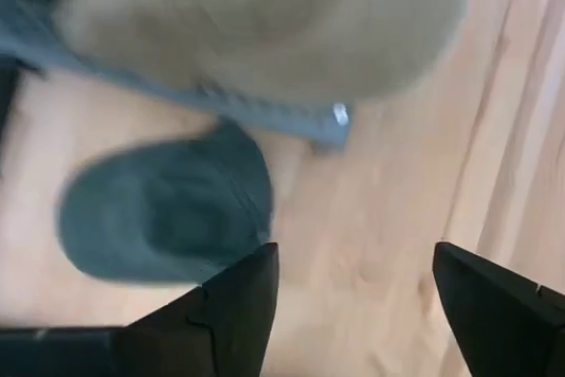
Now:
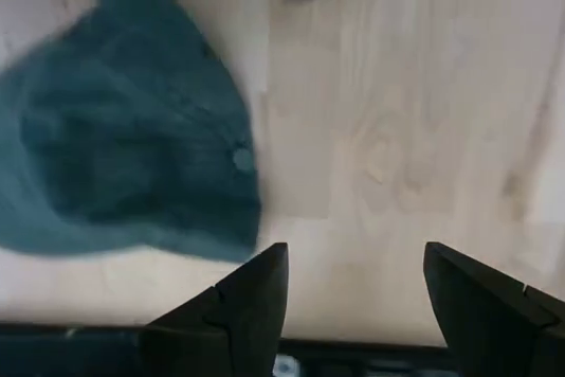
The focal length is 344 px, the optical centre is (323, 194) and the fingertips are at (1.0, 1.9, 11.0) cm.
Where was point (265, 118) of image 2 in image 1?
[282, 214]
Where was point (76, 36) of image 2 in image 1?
[195, 147]
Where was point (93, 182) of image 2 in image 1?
[173, 230]
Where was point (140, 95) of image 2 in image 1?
[218, 185]
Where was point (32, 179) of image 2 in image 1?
[137, 220]
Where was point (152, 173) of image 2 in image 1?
[207, 233]
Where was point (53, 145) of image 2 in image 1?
[160, 202]
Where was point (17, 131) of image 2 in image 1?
[140, 189]
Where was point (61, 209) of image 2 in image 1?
[153, 242]
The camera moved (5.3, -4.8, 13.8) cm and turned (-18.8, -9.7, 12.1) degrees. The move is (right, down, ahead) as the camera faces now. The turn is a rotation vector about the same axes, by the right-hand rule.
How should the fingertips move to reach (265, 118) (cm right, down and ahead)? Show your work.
In image 1: (282, 214)
Lens distortion: small
Corrected for the turn = (282, 214) rotated by (18.8, 9.7, -12.1) degrees = (333, 102)
Parallax in x = 333 - 265 = 68 px
Pixels from centre = 333 - 323 = 10 px
Depth = (focal length · move right - pixels from centre · move ahead) / parallax = (344 · 5.3 - 10 · 13.8) / 68 = (1823.2 - 138) / 68 = 1685.2 / 68 = 24.8 cm
Right of the camera = (x - centre x) · depth / focal length = (265 - 323) · 24.8 / 344 = -4.2 cm
Down from the camera = (y - centre y) · depth / focal length = (118 - 194) · 24.8 / 344 = -5.5 cm
Offset = (right, down, depth) - fingertips = (-4.2, -5.5, 24.8) - (1.0, 1.9, 11.0) = (-5.2, -7.4, 13.8) cm
Between the fingers? no
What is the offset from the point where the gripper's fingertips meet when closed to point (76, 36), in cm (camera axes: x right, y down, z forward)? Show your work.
In image 1: (195, 147)
Lens distortion: small
Corrected for the turn = (195, 147) rotated by (18.8, 9.7, -12.1) degrees = (230, 53)
Parallax in x = 230 - 76 = 154 px
Pixels from centre = 230 - 323 = -93 px
Depth = (focal length · move right - pixels from centre · move ahead) / parallax = (344 · 5.3 - (-93) · 13.8) / 154 = (1823.2 - (-1283.4)) / 154 = 3106.6 / 154 = 20.2 cm
Right of the camera ≈ -14.7 cm
Down from the camera ≈ -9.3 cm
Offset = (right, down, depth) - fingertips = (-14.7, -9.3, 20.2) - (1.0, 1.9, 11.0) = (-15.7, -11.2, 9.2) cm
Between the fingers? no
